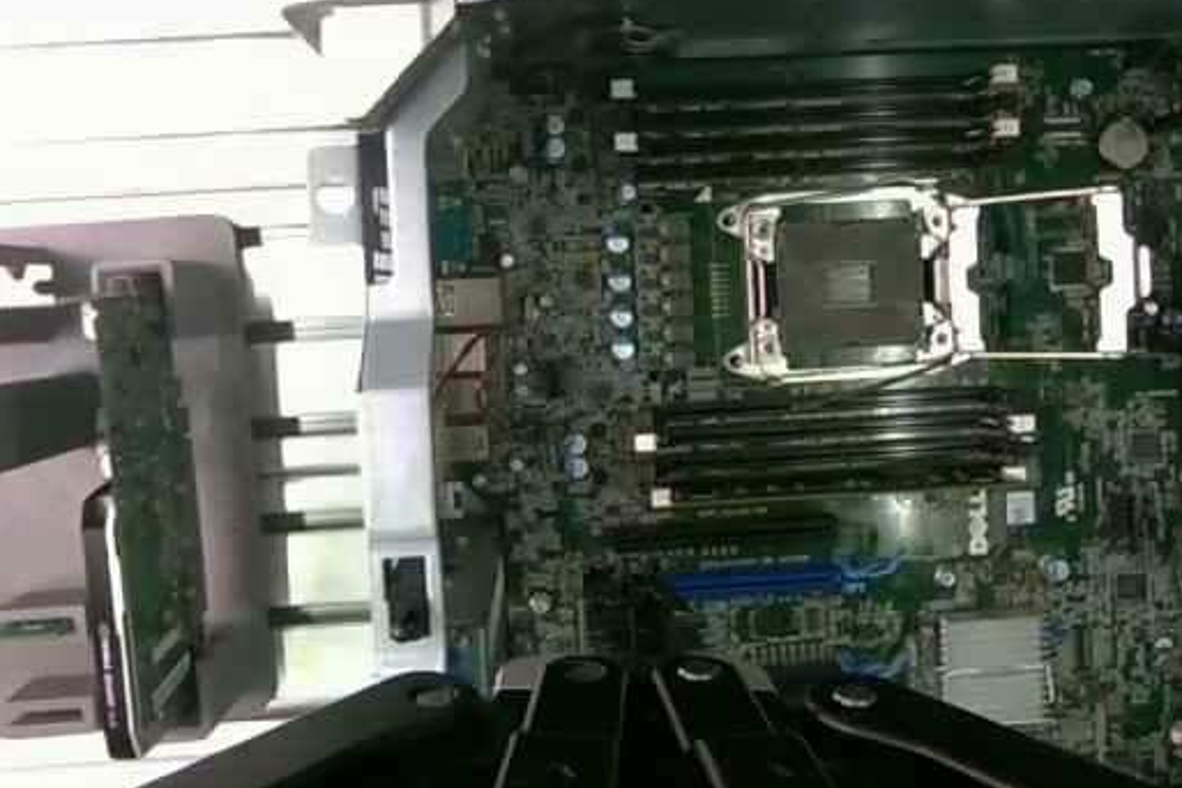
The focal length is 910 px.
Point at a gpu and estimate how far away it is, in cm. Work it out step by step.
Location: (148, 505)
Edges: (124, 274), (155, 743)
Size in the image = √((155 − 124)² + (743 − 274)²) = 470 px
Actual size ≈ 16.4 cm
Distance from the camera = focal length × actual size / size in the image = 910 × 16.4 / 470 = 31.8 cm
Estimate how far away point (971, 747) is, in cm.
9.1
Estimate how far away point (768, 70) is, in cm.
35.5
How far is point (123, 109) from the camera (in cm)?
37.0
